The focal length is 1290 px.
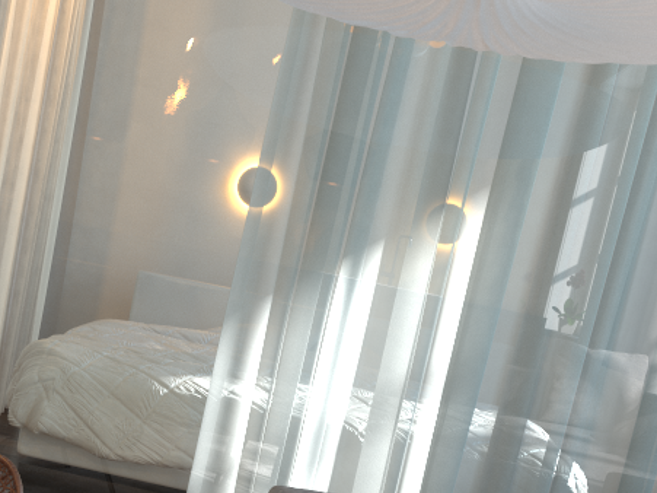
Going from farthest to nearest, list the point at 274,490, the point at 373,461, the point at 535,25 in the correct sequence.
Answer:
the point at 373,461
the point at 274,490
the point at 535,25

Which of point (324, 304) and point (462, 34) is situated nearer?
point (462, 34)

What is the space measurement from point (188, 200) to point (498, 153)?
2.68 ft

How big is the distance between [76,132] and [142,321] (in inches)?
21.1

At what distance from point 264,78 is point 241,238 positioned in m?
0.42

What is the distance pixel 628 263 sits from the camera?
11.5 feet

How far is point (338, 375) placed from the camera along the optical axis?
351 cm

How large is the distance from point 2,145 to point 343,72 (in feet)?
3.06

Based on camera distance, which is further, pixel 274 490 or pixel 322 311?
pixel 322 311

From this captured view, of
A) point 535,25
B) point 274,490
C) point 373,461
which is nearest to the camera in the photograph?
point 535,25

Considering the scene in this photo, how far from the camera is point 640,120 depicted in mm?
3510

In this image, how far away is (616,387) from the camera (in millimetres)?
3504

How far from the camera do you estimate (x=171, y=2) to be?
3519 mm

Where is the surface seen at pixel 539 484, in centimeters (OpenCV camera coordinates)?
(57, 64, 350)

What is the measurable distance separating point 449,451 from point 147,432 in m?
0.82

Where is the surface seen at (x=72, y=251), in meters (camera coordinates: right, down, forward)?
(-0.70, 0.01, 3.51)

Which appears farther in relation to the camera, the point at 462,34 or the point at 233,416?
the point at 233,416

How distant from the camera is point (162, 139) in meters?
3.52

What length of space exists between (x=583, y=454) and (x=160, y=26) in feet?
5.22

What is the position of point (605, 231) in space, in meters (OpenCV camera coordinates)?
(0.71, -0.03, 3.51)

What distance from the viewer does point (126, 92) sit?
3517 mm

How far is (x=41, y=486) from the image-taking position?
11.5ft

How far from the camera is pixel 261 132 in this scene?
138 inches
